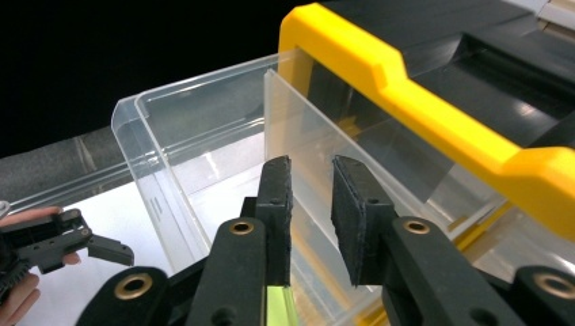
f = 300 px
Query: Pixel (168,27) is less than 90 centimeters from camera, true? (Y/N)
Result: N.
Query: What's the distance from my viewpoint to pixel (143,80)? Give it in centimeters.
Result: Depth: 135.1 centimeters.
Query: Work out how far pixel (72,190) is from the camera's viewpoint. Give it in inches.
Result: Depth: 48.0 inches.
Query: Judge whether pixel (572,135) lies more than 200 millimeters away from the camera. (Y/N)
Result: N.
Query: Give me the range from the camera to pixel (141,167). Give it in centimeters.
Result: 11.1 centimeters.
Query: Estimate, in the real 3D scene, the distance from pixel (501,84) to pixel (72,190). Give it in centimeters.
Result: About 147.7 centimeters apart.
